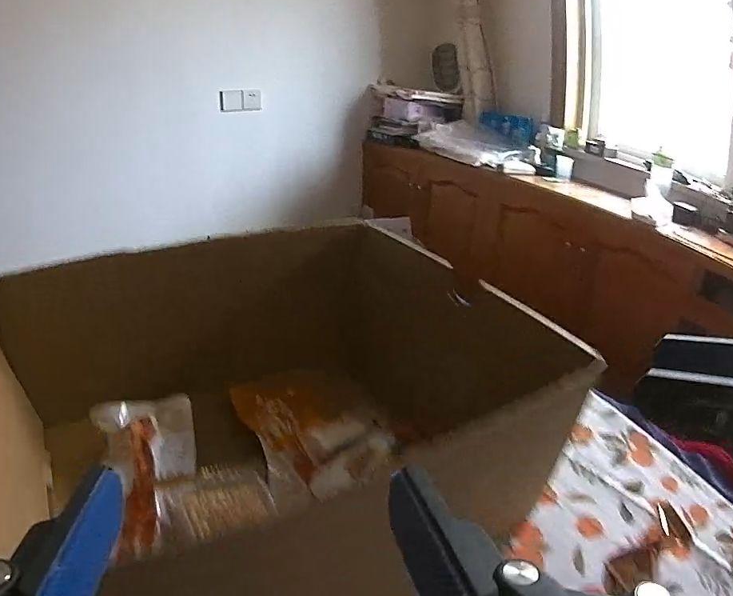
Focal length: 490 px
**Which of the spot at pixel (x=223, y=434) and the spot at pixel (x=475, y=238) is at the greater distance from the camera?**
the spot at pixel (x=475, y=238)

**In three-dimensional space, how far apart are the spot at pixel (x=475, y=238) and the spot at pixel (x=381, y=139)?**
about 68.1 cm

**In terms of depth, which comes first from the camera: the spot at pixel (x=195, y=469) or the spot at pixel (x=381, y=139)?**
the spot at pixel (x=195, y=469)

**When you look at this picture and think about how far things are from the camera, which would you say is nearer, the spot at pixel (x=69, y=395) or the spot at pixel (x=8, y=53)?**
the spot at pixel (x=69, y=395)

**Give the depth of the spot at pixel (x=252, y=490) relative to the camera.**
about 24.6 cm

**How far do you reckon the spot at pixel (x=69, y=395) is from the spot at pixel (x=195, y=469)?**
about 12.1 cm

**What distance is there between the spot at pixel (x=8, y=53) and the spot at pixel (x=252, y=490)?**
about 180.6 cm

